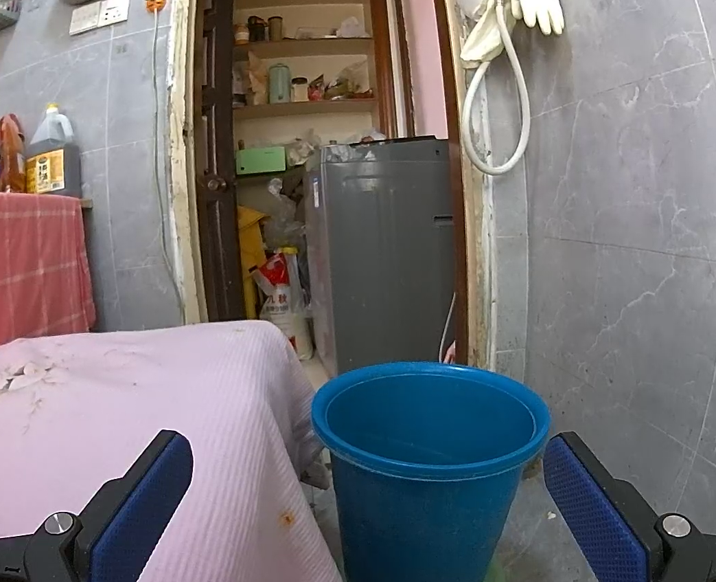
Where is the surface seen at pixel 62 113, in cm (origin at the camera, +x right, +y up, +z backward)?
(-72.4, 44.6, -78.5)

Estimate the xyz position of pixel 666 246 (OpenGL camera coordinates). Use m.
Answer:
(0.490, 0.078, -0.541)

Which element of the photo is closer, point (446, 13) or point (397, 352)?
point (446, 13)

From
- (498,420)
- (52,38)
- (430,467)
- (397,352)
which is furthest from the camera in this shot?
(397,352)

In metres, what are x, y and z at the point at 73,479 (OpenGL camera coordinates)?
(-0.165, -0.106, -0.184)

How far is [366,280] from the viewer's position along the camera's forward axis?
1351 millimetres

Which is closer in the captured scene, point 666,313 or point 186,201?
point 666,313

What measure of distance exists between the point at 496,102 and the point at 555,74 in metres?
0.192

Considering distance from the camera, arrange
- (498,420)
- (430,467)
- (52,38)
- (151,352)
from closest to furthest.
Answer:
(430,467)
(151,352)
(498,420)
(52,38)

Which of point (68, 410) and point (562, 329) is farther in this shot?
point (562, 329)

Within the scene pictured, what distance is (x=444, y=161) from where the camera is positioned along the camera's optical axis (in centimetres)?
134.6

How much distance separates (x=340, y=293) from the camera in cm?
134.2

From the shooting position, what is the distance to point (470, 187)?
100.2cm

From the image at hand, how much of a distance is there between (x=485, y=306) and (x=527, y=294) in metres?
0.118

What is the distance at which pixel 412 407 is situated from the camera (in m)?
0.572

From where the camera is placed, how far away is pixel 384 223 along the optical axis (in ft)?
4.375

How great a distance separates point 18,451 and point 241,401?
17.2 cm

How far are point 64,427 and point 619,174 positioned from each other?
84.4cm

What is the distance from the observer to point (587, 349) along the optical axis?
2.558ft

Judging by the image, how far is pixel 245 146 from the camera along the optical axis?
209.0 cm

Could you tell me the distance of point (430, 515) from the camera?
0.349m

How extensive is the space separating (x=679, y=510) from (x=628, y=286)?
0.410 m

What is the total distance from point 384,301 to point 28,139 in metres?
1.176
